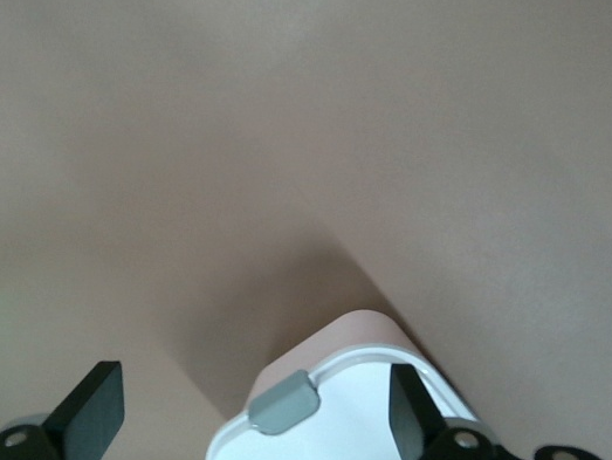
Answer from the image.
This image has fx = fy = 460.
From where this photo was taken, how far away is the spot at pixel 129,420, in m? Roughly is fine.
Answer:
0.59 m
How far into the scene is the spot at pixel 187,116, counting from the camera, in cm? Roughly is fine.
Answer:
49 cm
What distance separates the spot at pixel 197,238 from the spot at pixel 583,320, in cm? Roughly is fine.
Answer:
44 cm
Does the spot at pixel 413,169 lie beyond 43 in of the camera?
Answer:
nope
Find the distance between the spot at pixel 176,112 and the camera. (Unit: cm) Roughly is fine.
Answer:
49 cm
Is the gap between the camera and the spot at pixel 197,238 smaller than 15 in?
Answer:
nope
